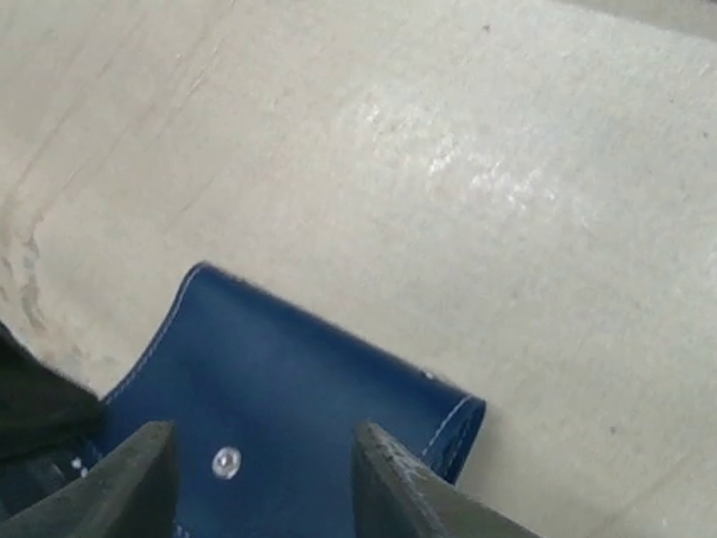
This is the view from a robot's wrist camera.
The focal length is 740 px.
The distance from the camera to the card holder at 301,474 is 0.196 m.
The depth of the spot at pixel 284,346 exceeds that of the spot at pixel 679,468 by 0.031 m.
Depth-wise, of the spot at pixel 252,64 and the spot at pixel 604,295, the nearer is the spot at pixel 604,295.
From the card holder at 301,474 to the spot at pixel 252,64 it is 0.142 m.
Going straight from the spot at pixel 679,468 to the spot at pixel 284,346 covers 0.107 m.
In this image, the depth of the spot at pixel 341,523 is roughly 0.187 m.
